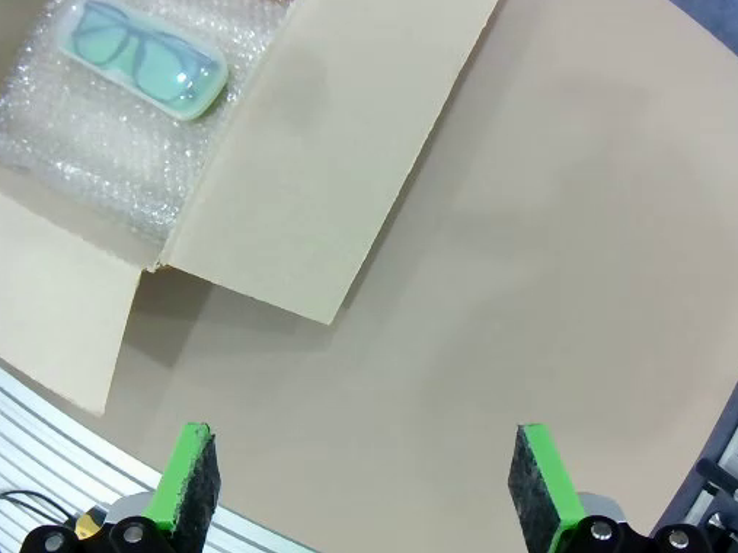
**camera to the surface at (409,102) distance pls**
approximately 0.350 m

**How far is the surface at (450,159) from where the picture was taken?**
approximately 0.399 m

**What is the depth value of the surface at (713,271)?**
approximately 0.414 m

**Distance from camera to the surface at (28,293): does it exceed 0.6 m? True or false?**
false

**In terms of distance to the camera, which is greater: the surface at (364,61) or the surface at (587,118)?**
the surface at (587,118)

**depth from camera for the surface at (702,57)**
approximately 0.401 m

**how far away is the surface at (450,159) from the surface at (409,102)**
approximately 0.067 m

